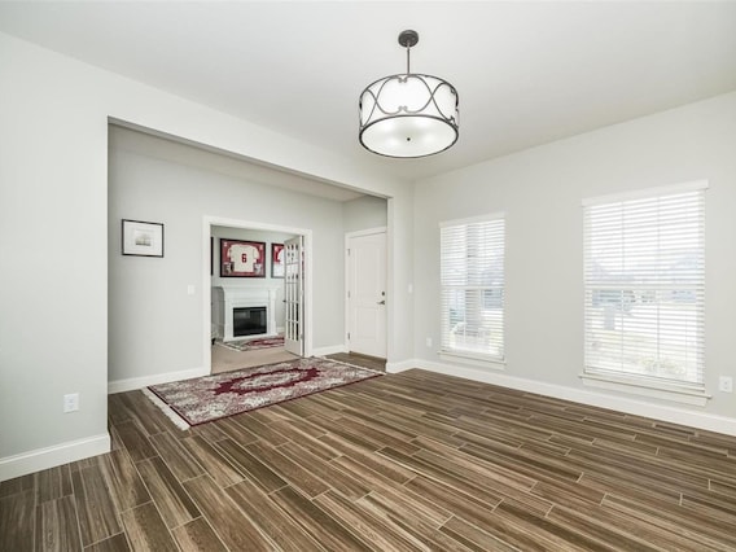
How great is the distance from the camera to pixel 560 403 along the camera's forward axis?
3.53 meters

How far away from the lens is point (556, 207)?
3738mm

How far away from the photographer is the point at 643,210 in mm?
3156

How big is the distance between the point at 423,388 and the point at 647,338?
2277 mm

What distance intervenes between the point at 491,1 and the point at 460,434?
2.95 meters

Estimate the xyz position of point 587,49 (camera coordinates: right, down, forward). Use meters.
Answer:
(1.46, -1.50, 2.30)

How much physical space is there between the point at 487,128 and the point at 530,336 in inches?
89.3

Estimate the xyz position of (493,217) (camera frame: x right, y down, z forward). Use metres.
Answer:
(1.53, -0.72, 4.27)

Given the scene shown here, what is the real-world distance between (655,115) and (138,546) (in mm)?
4755

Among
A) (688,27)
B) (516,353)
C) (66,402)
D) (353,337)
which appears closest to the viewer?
(688,27)

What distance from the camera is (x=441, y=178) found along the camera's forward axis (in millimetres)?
4892

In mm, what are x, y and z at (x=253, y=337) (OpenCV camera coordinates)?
(-2560, 1382, 8184)

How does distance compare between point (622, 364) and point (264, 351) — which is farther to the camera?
point (264, 351)

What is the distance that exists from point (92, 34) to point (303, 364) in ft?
13.7

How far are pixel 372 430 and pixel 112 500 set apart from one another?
1.72 meters

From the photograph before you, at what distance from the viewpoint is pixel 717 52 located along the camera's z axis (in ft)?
7.51

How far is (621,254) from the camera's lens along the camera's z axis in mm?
3287

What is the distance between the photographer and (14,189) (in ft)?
7.80

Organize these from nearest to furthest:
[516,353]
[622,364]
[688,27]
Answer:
[688,27], [622,364], [516,353]

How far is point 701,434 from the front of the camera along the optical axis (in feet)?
9.00

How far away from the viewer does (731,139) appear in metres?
2.74

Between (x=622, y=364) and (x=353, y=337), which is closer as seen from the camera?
(x=622, y=364)

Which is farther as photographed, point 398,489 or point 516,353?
point 516,353
